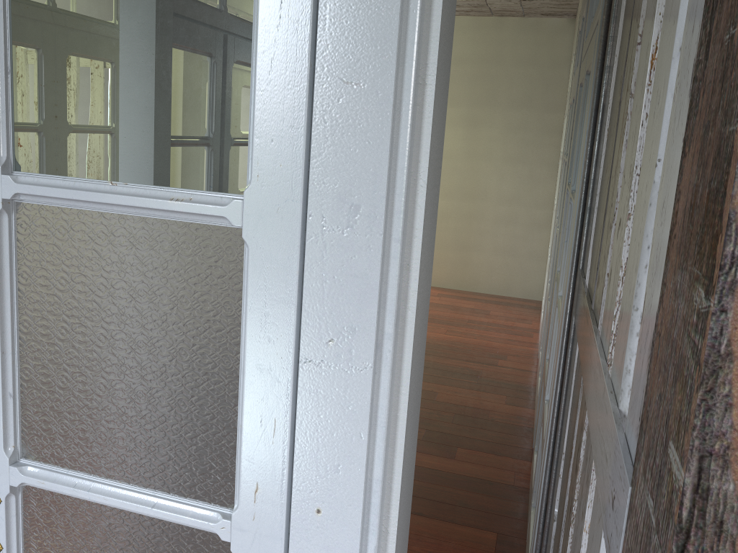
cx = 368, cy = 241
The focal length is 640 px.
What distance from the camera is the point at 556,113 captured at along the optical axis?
22.0 ft

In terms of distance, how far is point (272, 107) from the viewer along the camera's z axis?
751 mm

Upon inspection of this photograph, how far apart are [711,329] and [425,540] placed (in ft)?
8.64

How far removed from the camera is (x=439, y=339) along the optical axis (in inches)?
214

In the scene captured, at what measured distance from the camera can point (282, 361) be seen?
2.61 ft

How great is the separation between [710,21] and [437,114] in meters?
0.32

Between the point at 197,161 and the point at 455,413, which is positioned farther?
the point at 455,413

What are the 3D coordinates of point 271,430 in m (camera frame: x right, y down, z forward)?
(-0.12, 0.24, 0.82)

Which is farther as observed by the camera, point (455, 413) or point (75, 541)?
point (455, 413)

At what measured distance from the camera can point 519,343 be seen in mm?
5492

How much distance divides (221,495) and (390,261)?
41 centimetres

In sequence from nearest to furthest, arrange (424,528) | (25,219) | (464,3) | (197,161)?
1. (197,161)
2. (25,219)
3. (424,528)
4. (464,3)

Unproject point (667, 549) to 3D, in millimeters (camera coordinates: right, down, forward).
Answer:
(207, 214, 442)

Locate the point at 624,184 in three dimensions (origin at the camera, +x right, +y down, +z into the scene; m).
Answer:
(0.40, -0.09, 0.99)

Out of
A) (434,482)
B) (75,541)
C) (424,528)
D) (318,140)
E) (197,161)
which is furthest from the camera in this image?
(434,482)

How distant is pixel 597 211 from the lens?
1.41 metres

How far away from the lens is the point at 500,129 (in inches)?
270

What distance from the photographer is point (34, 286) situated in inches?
35.6

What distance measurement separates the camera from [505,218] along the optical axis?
6.99 m

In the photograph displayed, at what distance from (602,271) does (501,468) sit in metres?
2.50

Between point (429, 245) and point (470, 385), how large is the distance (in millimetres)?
3864

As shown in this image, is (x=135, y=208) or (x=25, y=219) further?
(x=25, y=219)

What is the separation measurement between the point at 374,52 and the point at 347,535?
582mm
